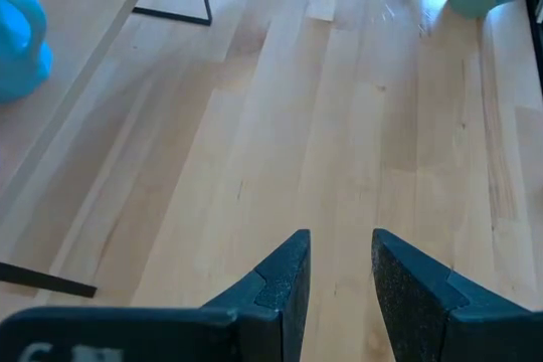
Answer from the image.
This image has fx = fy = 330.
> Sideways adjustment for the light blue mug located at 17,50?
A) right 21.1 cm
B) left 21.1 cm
B
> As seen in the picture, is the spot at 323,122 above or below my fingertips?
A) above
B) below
A
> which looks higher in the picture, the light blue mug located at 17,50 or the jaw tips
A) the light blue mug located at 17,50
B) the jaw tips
A
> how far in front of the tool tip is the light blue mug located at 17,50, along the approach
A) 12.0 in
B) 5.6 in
B
